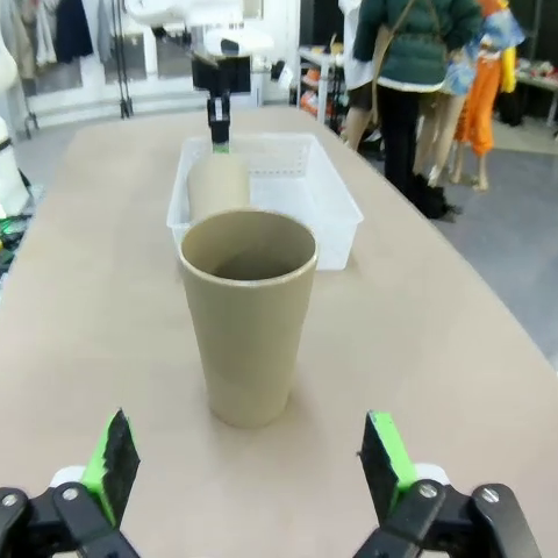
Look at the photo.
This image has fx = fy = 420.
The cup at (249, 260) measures 3 in across.
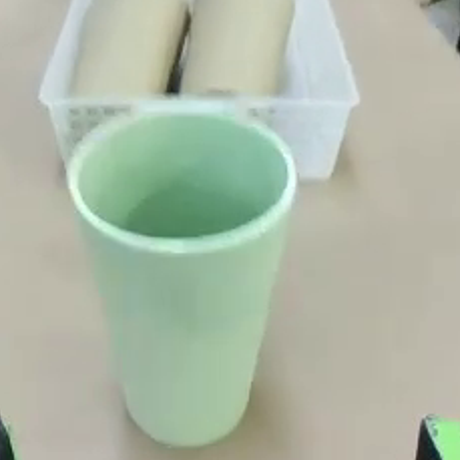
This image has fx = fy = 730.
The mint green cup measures 3 in across.
